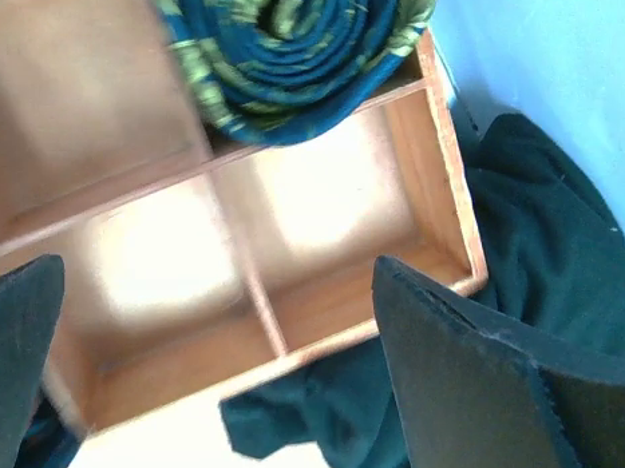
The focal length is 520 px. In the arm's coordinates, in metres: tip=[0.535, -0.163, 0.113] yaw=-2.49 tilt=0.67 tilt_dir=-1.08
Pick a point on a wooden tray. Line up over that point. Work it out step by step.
Wooden tray: at (8, 121)
Going straight down, the gripper lands at: (199, 209)
Offset right in the image ≈ -0.076 m
Offset up in the image ≈ 0.038 m
Image right, in the arm's axes = (cos(yaw), sin(yaw)) = (cos(-2.49), sin(-2.49)) = (-0.795, -0.606)
Image up, in the arm's axes = (-sin(yaw), cos(yaw)) = (0.606, -0.795)
Move = offset right * image right + offset up * image up = -0.076 * (-0.795, -0.606) + 0.038 * (0.606, -0.795) = (0.083, 0.016) m
Goal = tip + move = (0.535, -0.163) + (0.083, 0.016) = (0.618, -0.147) m
Length of the move = sqrt(0.083^2 + 0.016^2) = 0.085 m
Lined up before the move (within 0.02 m)? 0.085 >= 0.02, so no
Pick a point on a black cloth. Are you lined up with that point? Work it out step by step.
Black cloth: at (561, 272)
Going straight down, the gripper lands at: (199, 209)
Offset right in the image ≈ 0.146 m
Offset up in the image ≈ -0.021 m
Image right, in the arm's axes = (cos(yaw), sin(yaw)) = (cos(-2.49), sin(-2.49)) = (-0.795, -0.606)
Image up, in the arm's axes = (-sin(yaw), cos(yaw)) = (0.606, -0.795)
Move = offset right * image right + offset up * image up = 0.146 * (-0.795, -0.606) + (-0.021) * (0.606, -0.795) = (-0.129, -0.072) m
Goal = tip + move = (0.535, -0.163) + (-0.129, -0.072) = (0.406, -0.235) m
Length of the move = sqrt((-0.129)^2 + (-0.072)^2) = 0.148 m
Lined up (within 0.02 m)? 0.148 >= 0.02, so no
